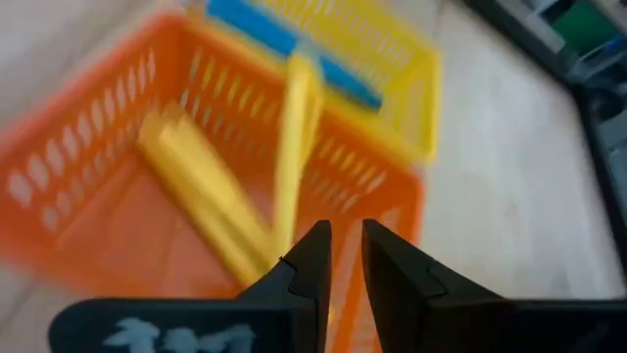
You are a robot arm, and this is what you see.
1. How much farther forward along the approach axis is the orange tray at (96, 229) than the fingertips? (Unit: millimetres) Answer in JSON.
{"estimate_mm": 24}
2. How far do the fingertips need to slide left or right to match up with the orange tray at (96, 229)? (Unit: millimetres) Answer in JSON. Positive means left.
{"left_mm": 106}
